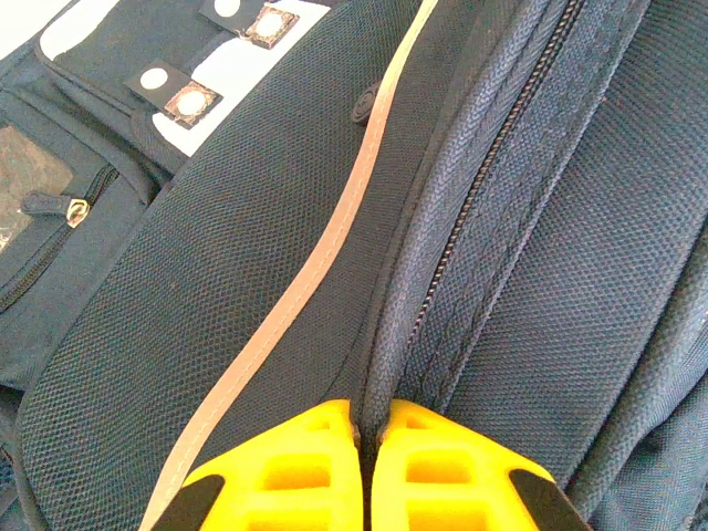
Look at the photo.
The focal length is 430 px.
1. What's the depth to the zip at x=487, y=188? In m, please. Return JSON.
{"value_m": 0.091}
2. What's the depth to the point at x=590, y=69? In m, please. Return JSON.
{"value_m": 0.092}
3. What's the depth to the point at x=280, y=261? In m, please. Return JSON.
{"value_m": 0.148}
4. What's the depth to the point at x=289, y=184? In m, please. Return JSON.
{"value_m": 0.159}
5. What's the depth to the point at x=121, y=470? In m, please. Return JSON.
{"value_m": 0.141}
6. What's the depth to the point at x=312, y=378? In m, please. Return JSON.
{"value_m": 0.117}
